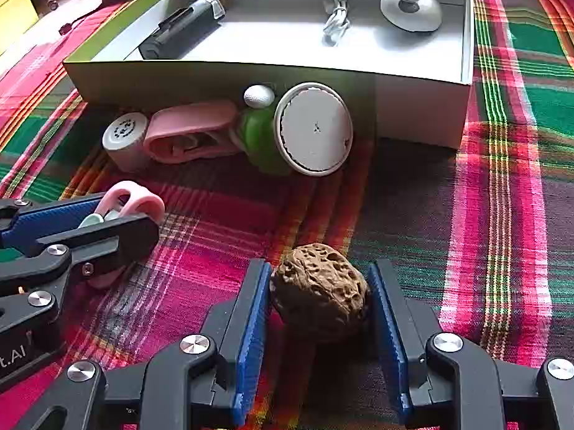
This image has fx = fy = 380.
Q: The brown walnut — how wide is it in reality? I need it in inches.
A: 1.2in
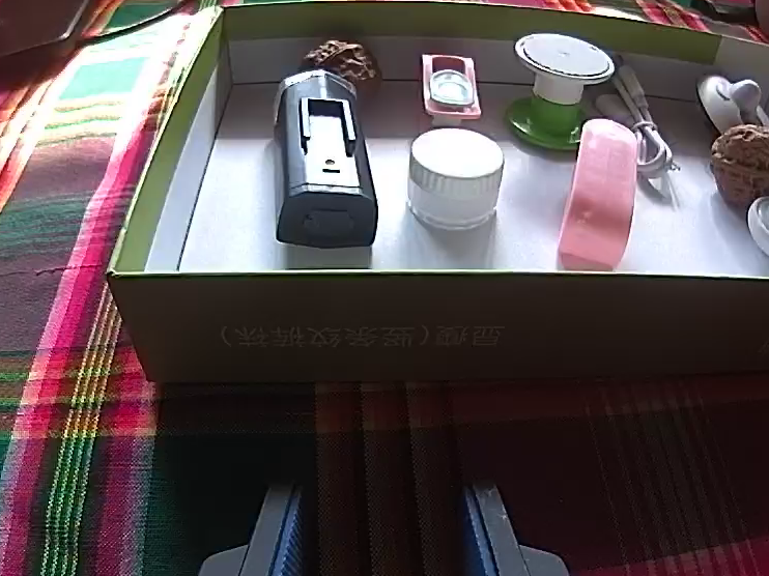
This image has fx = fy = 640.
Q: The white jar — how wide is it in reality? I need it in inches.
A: 1.0in
